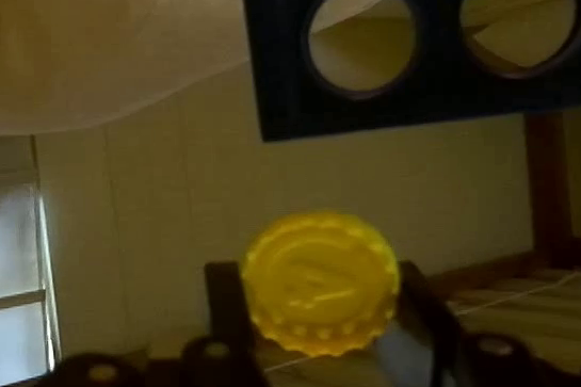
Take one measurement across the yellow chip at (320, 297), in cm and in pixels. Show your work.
Physical size ≈ 3.0 cm
Endpoints: (320, 212), (320, 354)
Apparent size = 354 - 212 = 142 px
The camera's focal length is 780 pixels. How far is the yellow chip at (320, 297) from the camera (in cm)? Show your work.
Distance = focal length × physical size / apparent size = 780 × 3.0 / 142 = 16.5 cm
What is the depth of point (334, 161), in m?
1.605
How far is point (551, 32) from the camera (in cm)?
146.0
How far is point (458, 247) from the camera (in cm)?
179.1
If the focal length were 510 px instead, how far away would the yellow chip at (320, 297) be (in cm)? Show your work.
Distance = focal length × physical size / apparent size = 510 × 3.0 / 142 = 10.8 cm
